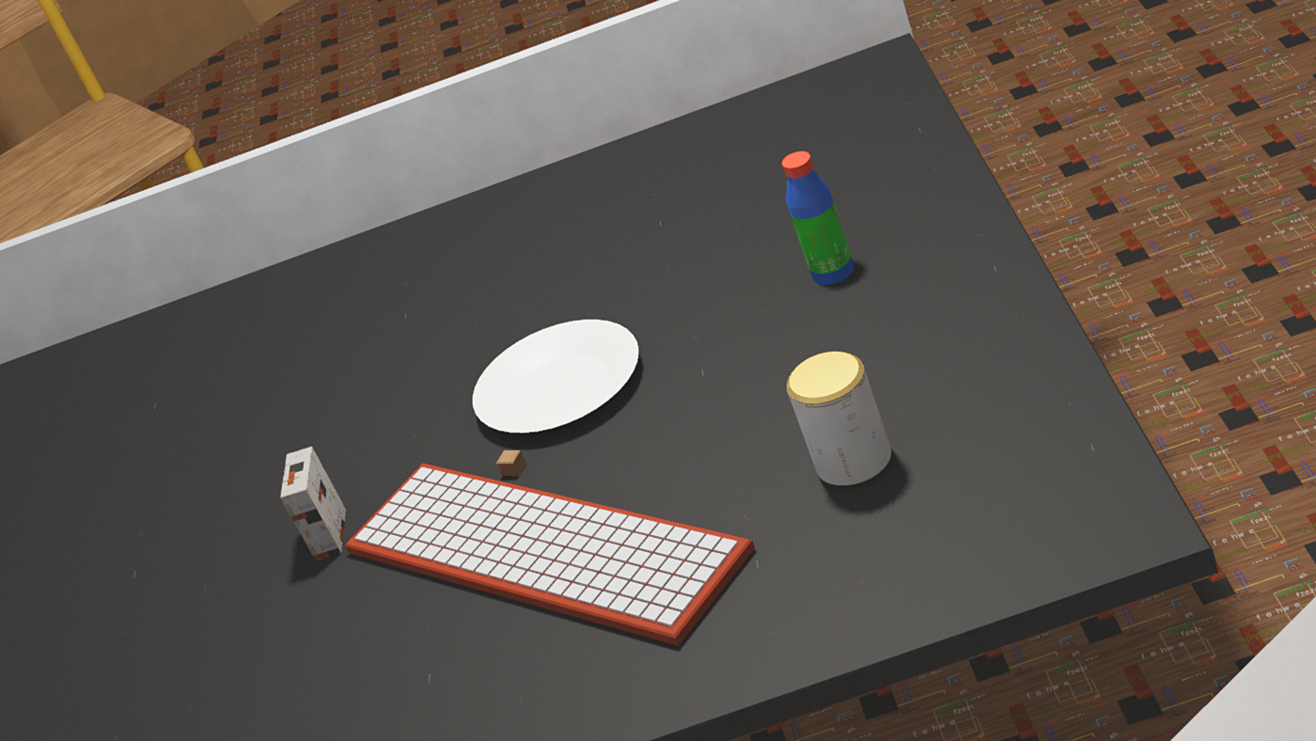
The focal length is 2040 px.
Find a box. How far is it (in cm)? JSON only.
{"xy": [313, 503], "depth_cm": 205.9}
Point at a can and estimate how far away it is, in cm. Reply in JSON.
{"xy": [838, 418], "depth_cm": 187.2}
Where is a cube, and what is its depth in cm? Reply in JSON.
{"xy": [511, 463], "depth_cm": 209.4}
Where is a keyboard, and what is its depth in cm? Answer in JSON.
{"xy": [554, 551], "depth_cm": 196.1}
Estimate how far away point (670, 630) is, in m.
1.824
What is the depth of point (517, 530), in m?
2.005
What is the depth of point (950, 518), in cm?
184.3
